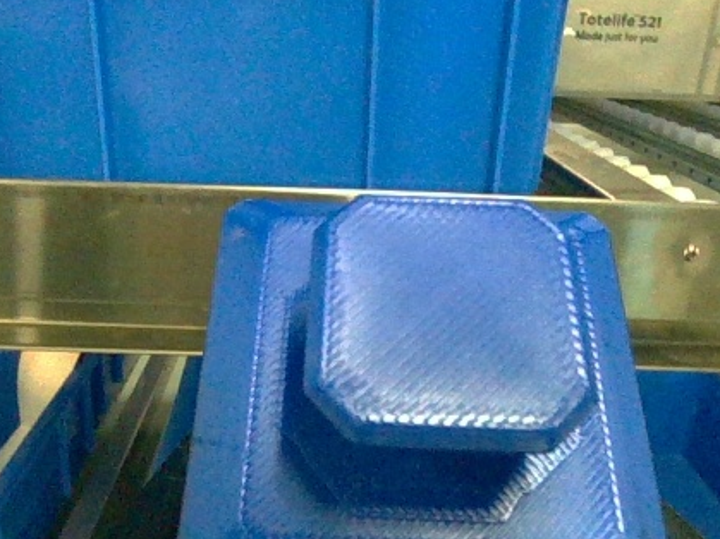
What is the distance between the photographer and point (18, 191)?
12.81 inches

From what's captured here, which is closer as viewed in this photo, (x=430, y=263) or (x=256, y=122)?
(x=430, y=263)

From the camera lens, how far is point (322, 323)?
0.199 feet

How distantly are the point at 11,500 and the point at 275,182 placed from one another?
0.59 meters

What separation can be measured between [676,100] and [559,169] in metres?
0.69

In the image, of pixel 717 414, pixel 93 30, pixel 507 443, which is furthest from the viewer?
pixel 717 414

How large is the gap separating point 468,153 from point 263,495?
332 mm

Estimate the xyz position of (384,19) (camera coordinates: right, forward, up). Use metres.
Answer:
(0.011, 0.342, 0.122)

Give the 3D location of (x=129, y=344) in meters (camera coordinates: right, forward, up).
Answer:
(-0.118, 0.353, -0.038)

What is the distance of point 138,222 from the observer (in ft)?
1.11

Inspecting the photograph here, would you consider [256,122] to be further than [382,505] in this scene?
Yes

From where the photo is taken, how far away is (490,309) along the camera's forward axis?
0.07m

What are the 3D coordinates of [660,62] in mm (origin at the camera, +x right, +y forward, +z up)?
(428, 1017, 296)

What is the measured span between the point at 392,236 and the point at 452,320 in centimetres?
1.0

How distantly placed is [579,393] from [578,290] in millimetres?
11

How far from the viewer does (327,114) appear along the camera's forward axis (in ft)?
1.18

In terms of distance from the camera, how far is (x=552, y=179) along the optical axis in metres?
0.46

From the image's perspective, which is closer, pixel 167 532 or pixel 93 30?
pixel 167 532

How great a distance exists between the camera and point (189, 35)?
0.34m

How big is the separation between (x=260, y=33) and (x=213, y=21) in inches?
0.90

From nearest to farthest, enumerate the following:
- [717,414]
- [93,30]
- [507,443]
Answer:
[507,443]
[93,30]
[717,414]

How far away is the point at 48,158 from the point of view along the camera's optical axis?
0.36m

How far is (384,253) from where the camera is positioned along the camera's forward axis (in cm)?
6.6
